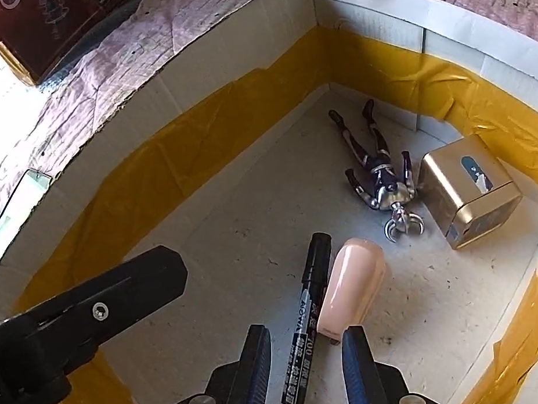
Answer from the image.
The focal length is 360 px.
What would a ruler say the pink stapler is, lengthwise?
A) 26.5 centimetres
B) 12.5 centimetres
C) 5.9 centimetres
D) 2.8 centimetres
Answer: C)
Find the depth of the white cardboard box at 466,18.
A) 9.2 centimetres
B) 5.5 centimetres
C) 15.4 centimetres
D) 3.3 centimetres
Answer: C)
How far is the black marker from where the picture was taken?
A) 97.4 centimetres
B) 58.4 centimetres
C) 21.0 centimetres
D) 35.0 centimetres
Answer: C)
Teleop here, how wide is the pink stapler so I can set the jaws?
A) 0.6 centimetres
B) 2.7 centimetres
C) 1.3 centimetres
D) 5.8 centimetres
Answer: B)
Estimate the distance from the camera to the gold box at 468,193.
A) 134.3 centimetres
B) 19.0 centimetres
C) 70.0 centimetres
D) 36.5 centimetres
Answer: B)
Could you work out the distance between the black marker at 306,332 and the white cardboard box at 466,18?
A) 30.7 centimetres
B) 20.6 centimetres
Answer: B)
